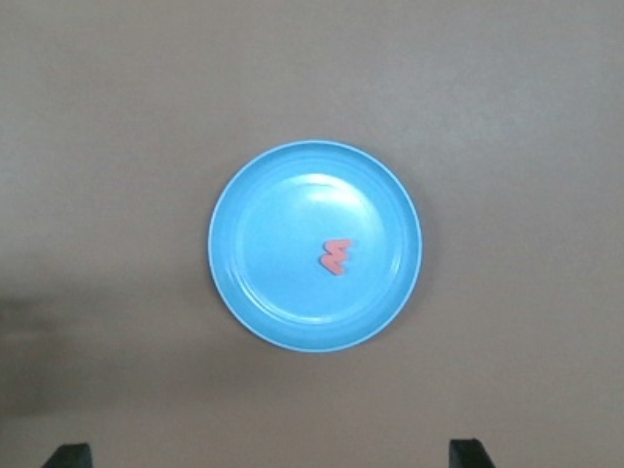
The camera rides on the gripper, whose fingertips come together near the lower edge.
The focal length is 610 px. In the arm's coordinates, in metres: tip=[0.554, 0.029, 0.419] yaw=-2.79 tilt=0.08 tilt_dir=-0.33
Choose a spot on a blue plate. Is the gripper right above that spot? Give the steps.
Blue plate: at (315, 230)
Where the gripper would land: (325, 263)
Gap right in the image ≈ -0.009 m
Gap up in the image ≈ 0.031 m
Image right, in the arm's axes = (cos(yaw), sin(yaw)) = (cos(-2.79), sin(-2.79)) = (-0.939, -0.344)
Image up, in the arm's axes = (-sin(yaw), cos(yaw)) = (0.344, -0.939)
Move = gap right × image right + gap up × image up = -0.009 × (-0.939, -0.344) + 0.031 × (0.344, -0.939) = (0.019, -0.026) m
New position = tip + move = (0.554, 0.029) + (0.019, -0.026) = (0.573, 0.003) m
Length of the move = √(0.019² + (-0.026)²) = 0.032 m
Lined up (within 0.02 m)? 0.032 ≥ 0.02, so no
